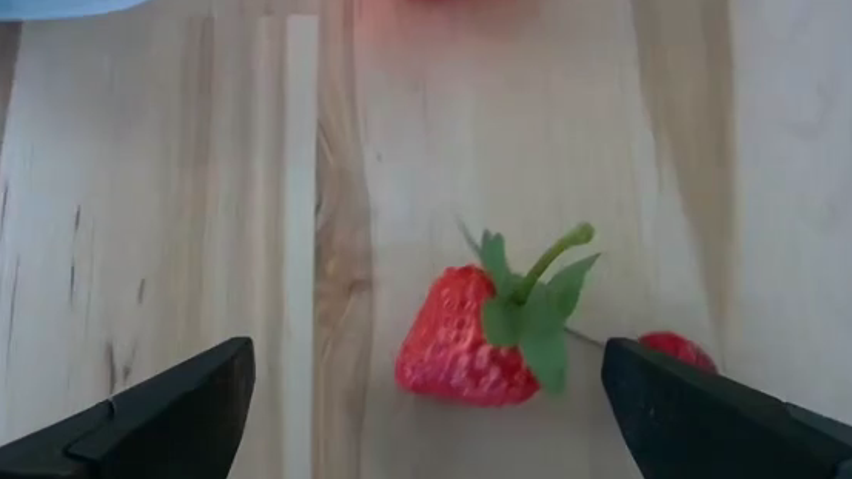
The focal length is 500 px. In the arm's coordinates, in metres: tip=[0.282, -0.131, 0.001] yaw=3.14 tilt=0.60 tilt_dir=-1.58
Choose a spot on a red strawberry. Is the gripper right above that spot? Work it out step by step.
Red strawberry: pixel (472, 342)
Spot straight below the gripper: (441, 363)
Error right in the picture ≈ 0.004 m
Error up in the picture ≈ 0.003 m
Picture right, in the arm's axes = (cos(yaw), sin(yaw)) = (cos(3.14), sin(3.14)) = (-1.000, 0.002)
Picture up, in the arm's axes = (-sin(yaw), cos(yaw)) = (-0.002, -1.000)
Move = error right · picture right + error up · picture up = 0.004 · (-1.000, 0.002) + 0.003 · (-0.002, -1.000) = (-0.004, -0.003) m
Target = tip + move = (0.282, -0.131) + (-0.004, -0.003) = (0.278, -0.134) m
Length of the move = √((-0.004)² + (-0.003)²) = 0.005 m
Lined up (within 0.02 m)? 0.005 < 0.02, so yes
